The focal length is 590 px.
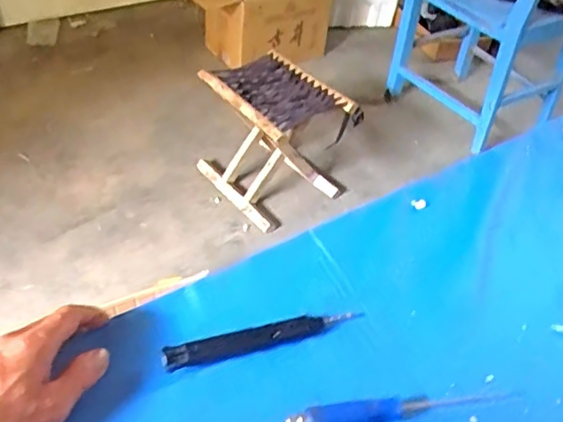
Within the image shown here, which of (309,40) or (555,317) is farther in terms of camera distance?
(309,40)

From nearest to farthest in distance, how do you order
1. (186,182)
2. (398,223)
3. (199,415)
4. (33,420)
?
(33,420)
(199,415)
(398,223)
(186,182)

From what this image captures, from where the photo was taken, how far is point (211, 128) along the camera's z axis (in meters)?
1.679

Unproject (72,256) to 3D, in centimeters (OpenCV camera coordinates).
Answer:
(-49.9, 11.0, 141.1)

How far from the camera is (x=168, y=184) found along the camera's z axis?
61.55 inches

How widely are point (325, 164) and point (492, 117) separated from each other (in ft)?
1.610

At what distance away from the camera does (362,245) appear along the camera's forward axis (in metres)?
0.599

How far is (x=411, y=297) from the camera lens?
0.559 metres

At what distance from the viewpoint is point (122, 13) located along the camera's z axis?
2207mm

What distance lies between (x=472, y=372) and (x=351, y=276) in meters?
0.141

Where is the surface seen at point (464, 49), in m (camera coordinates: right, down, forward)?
(0.639, -0.564, 2.031)

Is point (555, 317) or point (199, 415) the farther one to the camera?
point (555, 317)

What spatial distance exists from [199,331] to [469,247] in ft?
0.994

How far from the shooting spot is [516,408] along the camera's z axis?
475 mm

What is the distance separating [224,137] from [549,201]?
1090 mm

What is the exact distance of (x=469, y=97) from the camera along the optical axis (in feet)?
6.513

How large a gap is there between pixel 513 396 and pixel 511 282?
0.138 metres

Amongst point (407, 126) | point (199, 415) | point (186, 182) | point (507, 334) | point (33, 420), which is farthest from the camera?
point (407, 126)

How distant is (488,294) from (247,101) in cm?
91.3

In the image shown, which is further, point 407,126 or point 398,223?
point 407,126

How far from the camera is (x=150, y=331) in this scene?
0.489 metres

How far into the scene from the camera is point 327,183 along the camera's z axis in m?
1.627

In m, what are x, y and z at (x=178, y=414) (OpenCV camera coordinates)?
(-0.079, 0.156, 0.450)
